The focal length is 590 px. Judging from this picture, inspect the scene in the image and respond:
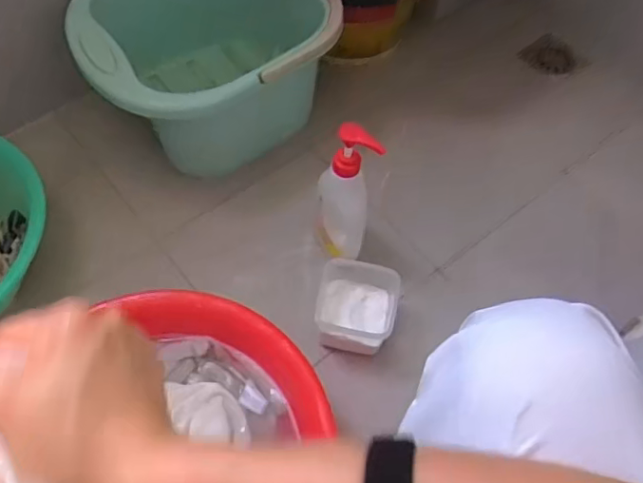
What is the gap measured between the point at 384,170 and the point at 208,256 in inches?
12.62

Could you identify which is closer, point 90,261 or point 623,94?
point 90,261

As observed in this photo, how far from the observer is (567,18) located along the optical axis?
42.67 inches

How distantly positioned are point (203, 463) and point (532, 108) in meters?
0.997

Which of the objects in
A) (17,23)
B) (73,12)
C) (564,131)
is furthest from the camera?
(564,131)

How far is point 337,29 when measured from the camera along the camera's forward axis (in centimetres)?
82.5

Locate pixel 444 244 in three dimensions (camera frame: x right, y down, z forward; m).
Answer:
(0.198, 0.005, 0.948)

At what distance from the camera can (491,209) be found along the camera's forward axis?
3.161 feet

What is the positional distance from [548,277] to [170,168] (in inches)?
23.72

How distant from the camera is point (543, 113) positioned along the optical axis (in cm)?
108.7

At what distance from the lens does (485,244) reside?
93.3cm

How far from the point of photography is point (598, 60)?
110.9cm

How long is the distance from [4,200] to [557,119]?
92.6 centimetres

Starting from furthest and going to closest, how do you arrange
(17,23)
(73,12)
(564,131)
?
(564,131)
(17,23)
(73,12)

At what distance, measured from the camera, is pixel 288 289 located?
843mm

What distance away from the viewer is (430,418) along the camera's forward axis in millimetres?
354

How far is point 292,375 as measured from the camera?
0.667 metres

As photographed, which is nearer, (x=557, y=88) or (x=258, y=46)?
(x=258, y=46)

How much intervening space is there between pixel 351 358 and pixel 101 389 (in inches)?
21.66

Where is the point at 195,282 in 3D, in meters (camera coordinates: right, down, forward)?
(-0.186, 0.061, 0.858)

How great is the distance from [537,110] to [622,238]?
337mm

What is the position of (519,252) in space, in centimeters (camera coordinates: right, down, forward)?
(30.3, 1.7, 91.0)
